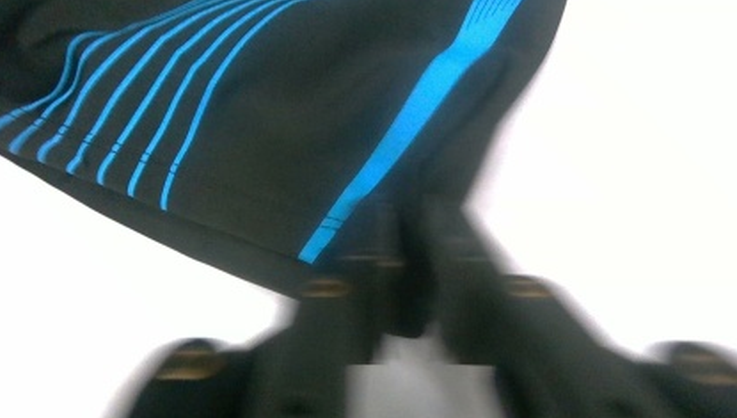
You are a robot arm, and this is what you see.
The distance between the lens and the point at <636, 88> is 13.5 cm.
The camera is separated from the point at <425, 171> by 10.0 cm.
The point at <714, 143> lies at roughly 12.7 cm from the camera.
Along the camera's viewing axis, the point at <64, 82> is 12.2 cm out.
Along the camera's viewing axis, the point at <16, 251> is 11.5 cm out.
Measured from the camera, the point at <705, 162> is 12.5 cm away.
